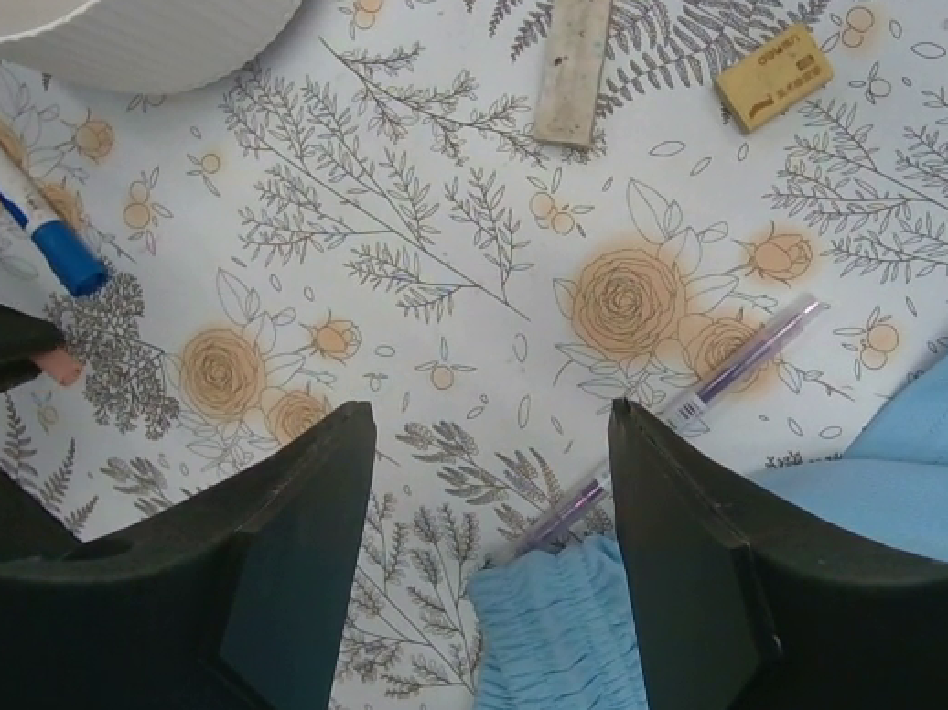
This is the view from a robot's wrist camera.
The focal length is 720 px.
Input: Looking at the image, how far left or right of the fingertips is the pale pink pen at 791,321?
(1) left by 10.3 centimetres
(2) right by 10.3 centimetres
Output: (2) right by 10.3 centimetres
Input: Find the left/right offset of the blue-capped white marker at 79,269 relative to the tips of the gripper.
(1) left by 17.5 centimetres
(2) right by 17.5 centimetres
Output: (1) left by 17.5 centimetres
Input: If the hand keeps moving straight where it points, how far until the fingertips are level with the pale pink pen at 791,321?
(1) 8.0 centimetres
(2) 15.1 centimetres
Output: (1) 8.0 centimetres
